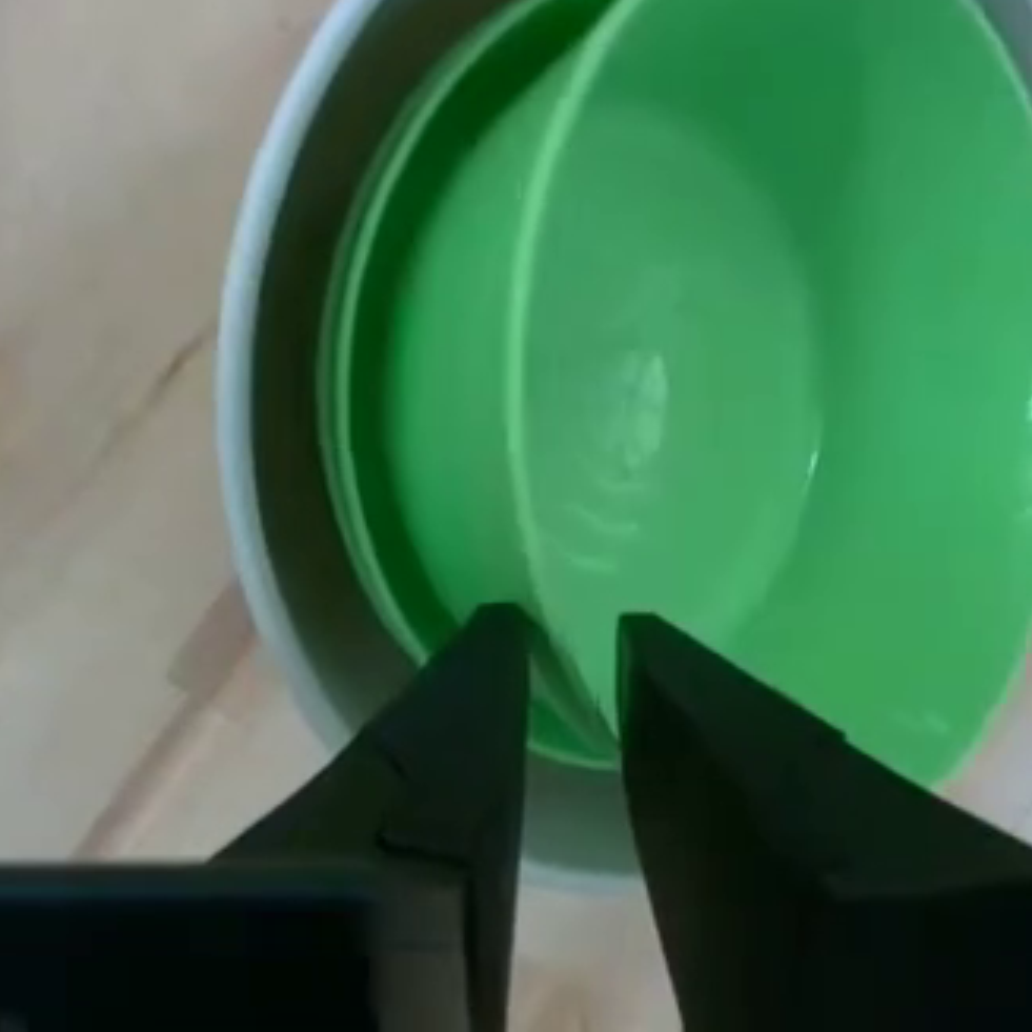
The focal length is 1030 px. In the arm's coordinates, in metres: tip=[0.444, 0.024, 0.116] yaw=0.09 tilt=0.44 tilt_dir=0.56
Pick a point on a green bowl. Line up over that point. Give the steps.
Green bowl: pixel (727, 373)
Where the gripper would land: (335, 502)
Gap right in the image ≈ 0.050 m
Gap up in the image ≈ 0.027 m
Image right, in the arm's axes = (cos(yaw), sin(yaw)) = (cos(0.09), sin(0.09)) = (0.996, 0.090)
Image up, in the arm's axes = (-sin(yaw), cos(yaw)) = (-0.090, 0.996)
Move = gap right · image right + gap up · image up = 0.050 · (0.996, 0.090) + 0.027 · (-0.090, 0.996) = (0.047, 0.031) m
Target = tip + move = (0.444, 0.024) + (0.047, 0.031) = (0.491, 0.055) m
Distance to move = √(0.047² + 0.031²) = 0.056 m
Lined up before moving (within 0.02 m)? 0.056 ≥ 0.02, so no
